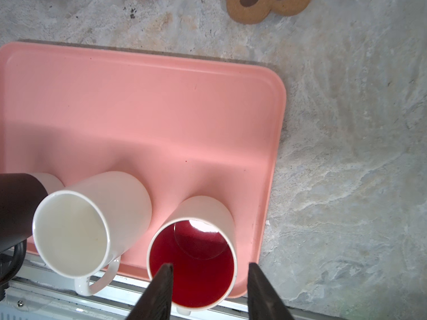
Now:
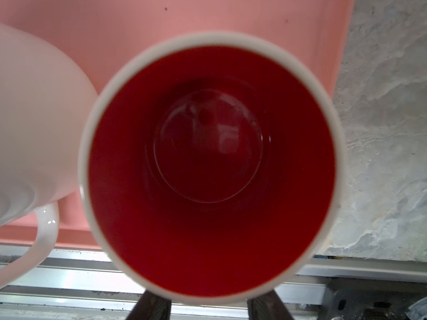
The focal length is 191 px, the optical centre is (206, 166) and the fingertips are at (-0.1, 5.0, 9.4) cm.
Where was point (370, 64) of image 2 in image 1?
[292, 192]
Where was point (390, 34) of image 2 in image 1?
[302, 178]
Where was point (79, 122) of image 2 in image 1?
[143, 216]
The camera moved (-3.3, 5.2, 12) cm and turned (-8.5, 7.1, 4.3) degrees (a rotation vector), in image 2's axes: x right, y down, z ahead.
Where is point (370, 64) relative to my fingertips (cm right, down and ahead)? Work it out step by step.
In image 1: (292, 192)
Lens distortion: small
Without the rotation = (292, 192) rotated by (8.5, -7.1, -4.3) degrees = (265, 158)
Shift in x = 265 - 370 = -105 px
Pixels from centre = 265 - 206 = 59 px
Depth = (focal length * move right - pixels from centre * move ahead) / shift = (191 * (-3.3) - 59 * 12) / (-105) = (-630.3 - 708) / (-105) = -1338.3 / (-105) = 12.7 cm
Right of the camera: about 11.0 cm
Down from the camera: about -6.3 cm
Offset = (right, down, depth) - fingertips = (11.0, -6.3, 12.7) - (-0.1, 5.0, 9.4) = (11.1, -11.3, 3.3) cm
Is that point where the fingertips would close? no
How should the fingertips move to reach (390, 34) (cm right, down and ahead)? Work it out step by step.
In image 1: (302, 178)
Lens distortion: small
Without the rotation = (302, 178) rotated by (8.5, -7.1, -4.3) degrees = (274, 144)
Shift in x = 274 - 390 = -116 px
Pixels from centre = 274 - 206 = 68 px
Depth = (focal length * move right - pixels from centre * move ahead) / shift = (191 * (-3.3) - 68 * 12) / (-116) = (-630.3 - 816) / (-116) = -1446.3 / (-116) = 12.5 cm
Right of the camera: about 12.1 cm
Down from the camera: about -8.1 cm
Offset = (right, down, depth) - fingertips = (12.1, -8.1, 12.5) - (-0.1, 5.0, 9.4) = (12.2, -13.1, 3.1) cm
Is that point where the fingertips would close? no
